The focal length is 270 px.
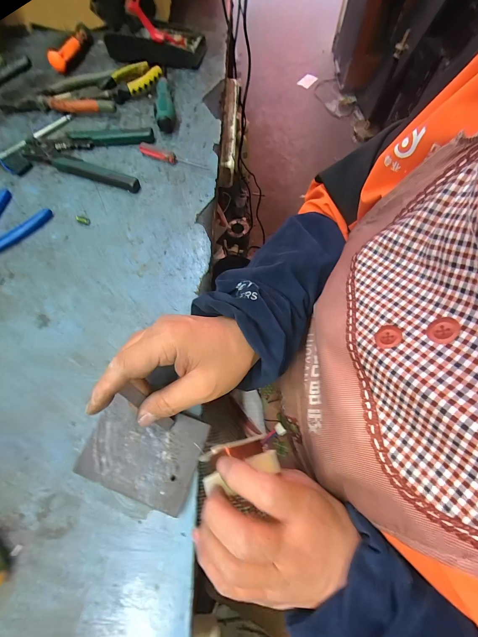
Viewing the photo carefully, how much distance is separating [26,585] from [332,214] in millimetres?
462

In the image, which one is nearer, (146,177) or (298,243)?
(298,243)

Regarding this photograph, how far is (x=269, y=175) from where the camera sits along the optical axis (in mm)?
1481

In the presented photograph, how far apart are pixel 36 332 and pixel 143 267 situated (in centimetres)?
13.9

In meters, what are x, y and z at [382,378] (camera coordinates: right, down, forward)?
(0.094, 0.039, 0.177)

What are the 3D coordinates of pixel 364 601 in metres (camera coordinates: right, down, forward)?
(0.088, 0.198, 0.189)

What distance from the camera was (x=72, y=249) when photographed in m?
0.346

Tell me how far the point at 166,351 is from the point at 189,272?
14.8cm

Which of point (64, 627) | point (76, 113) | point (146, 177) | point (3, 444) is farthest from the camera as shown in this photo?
point (76, 113)

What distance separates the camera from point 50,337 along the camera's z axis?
0.305 metres

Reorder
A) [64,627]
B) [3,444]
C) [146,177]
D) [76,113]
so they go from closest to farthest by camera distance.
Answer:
[64,627] → [3,444] → [146,177] → [76,113]

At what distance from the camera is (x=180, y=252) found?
13.54 inches

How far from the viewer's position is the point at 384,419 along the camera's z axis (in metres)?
0.180

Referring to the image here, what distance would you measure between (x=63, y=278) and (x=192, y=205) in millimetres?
189

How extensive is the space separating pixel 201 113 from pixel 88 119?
0.180m

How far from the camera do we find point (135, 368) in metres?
0.206

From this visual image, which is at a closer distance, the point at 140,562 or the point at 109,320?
the point at 140,562

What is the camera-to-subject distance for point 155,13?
54.4cm

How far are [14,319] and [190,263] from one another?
0.212 m

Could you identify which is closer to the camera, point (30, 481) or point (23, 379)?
point (30, 481)

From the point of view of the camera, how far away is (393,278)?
19.9cm

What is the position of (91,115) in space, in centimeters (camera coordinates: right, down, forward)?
(-23.4, -32.2, 43.0)

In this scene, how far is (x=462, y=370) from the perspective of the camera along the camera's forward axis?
0.146 meters
